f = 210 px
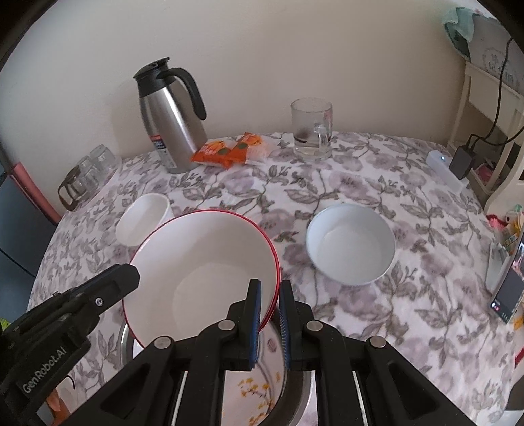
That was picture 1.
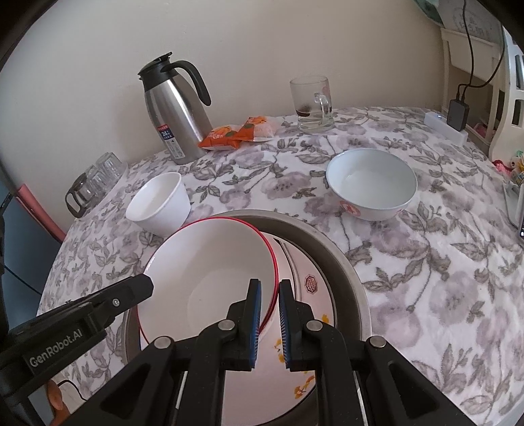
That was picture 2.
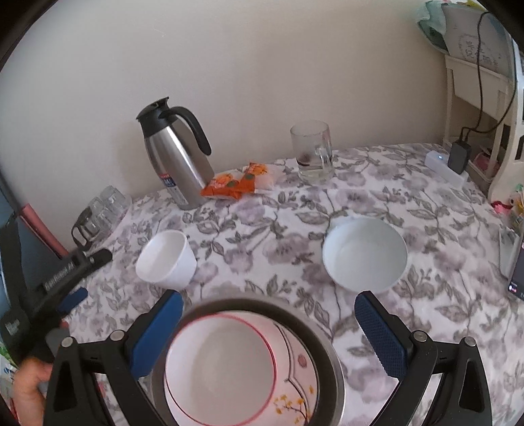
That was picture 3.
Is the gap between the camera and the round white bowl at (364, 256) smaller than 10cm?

no

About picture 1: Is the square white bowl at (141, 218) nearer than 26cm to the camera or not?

no

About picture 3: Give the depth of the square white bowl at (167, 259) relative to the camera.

38.6cm

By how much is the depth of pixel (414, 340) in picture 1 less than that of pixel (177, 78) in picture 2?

19.2cm

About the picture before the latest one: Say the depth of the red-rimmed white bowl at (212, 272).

17.7cm

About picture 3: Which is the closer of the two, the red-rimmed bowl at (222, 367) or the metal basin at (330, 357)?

the metal basin

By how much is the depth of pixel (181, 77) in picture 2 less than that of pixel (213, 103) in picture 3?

10.2cm

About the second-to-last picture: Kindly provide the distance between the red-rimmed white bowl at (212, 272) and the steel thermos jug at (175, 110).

38.2cm

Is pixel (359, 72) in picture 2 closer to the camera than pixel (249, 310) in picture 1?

no

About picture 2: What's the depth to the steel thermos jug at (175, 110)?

39.0cm

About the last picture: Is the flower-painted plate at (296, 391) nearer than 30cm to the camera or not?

yes

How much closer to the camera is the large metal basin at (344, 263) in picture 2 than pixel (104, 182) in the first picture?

38.3cm

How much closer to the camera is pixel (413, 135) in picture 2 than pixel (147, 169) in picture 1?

19.6cm

